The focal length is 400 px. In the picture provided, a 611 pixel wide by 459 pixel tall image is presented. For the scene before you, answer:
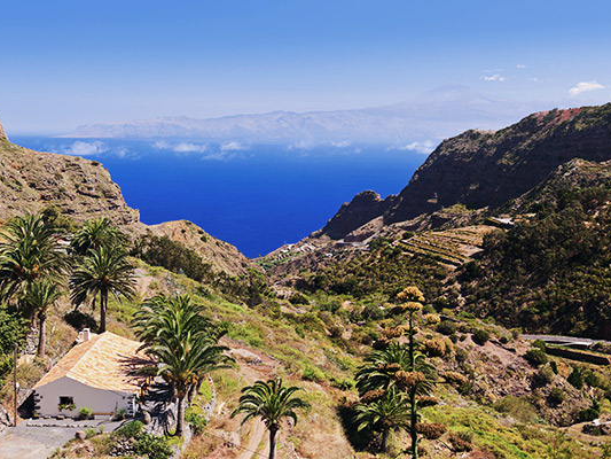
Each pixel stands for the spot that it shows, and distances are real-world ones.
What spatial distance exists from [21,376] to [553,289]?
7339 centimetres

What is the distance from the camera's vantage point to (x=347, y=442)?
94.2ft

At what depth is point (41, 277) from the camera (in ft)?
100

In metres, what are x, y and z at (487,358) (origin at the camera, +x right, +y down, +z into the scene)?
(23.03, 16.31, 50.58)

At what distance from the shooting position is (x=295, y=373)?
120ft

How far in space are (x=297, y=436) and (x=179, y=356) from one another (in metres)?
10.5

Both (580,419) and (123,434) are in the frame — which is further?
(580,419)

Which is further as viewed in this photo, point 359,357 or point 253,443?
point 359,357

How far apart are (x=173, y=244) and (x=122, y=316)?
39821mm

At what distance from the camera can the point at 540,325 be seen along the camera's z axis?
64.8 metres

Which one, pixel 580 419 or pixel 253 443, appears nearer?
pixel 253 443

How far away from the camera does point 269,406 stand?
921 inches

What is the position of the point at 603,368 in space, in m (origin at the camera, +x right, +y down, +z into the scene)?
(38.10, 17.82, 51.02)

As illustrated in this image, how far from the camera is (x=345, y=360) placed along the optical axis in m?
46.5

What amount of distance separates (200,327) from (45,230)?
1621 cm

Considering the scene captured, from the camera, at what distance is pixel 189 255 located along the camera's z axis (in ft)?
260

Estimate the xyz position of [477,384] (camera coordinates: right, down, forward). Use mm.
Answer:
(20082, 18157, 46765)

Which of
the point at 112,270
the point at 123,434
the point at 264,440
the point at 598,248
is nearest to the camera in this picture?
the point at 123,434

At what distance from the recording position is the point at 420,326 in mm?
56493

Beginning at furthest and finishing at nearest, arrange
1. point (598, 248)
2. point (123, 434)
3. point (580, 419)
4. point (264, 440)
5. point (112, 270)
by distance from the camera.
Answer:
point (598, 248) → point (580, 419) → point (112, 270) → point (264, 440) → point (123, 434)

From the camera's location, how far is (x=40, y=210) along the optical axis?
241 feet

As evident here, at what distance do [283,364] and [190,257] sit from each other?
4420cm

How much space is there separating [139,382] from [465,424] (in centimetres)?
2676
